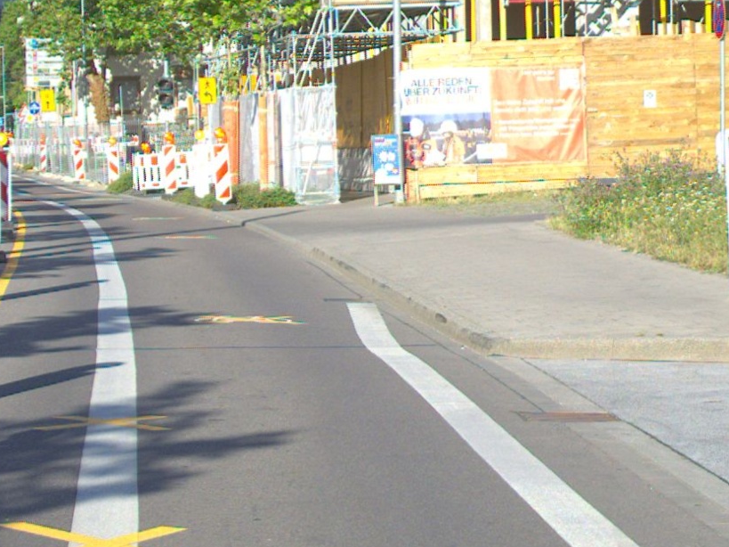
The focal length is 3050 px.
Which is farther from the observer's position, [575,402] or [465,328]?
[465,328]

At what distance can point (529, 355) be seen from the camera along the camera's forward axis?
19971mm

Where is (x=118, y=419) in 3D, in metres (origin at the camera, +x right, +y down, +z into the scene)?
(-1.26, 0.74, 15.77)

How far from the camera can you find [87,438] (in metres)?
14.8

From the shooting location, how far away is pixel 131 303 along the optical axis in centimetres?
2642

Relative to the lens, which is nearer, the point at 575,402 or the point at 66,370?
the point at 575,402

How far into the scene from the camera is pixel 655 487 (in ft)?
42.6

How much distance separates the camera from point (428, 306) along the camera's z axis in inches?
1029

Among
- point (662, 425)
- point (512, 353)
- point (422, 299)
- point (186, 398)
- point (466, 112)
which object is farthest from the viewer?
point (466, 112)

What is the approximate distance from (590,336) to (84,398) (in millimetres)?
4285

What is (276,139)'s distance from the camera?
72.7 m

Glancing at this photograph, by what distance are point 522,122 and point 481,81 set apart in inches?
40.7

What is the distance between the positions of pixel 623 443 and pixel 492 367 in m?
4.37

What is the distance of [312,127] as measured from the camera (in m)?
60.3

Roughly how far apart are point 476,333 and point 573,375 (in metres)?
4.03

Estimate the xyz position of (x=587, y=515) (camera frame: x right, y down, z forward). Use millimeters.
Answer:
(878, 946, 12051)

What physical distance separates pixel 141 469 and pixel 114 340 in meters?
8.28

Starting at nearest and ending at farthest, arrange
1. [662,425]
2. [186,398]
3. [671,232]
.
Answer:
[662,425] → [186,398] → [671,232]

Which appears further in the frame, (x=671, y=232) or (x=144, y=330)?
(x=671, y=232)

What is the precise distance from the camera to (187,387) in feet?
57.8

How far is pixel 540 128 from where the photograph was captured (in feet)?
178

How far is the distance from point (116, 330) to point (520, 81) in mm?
32126

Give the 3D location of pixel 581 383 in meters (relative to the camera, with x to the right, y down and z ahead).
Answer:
(1.29, 0.65, 18.11)
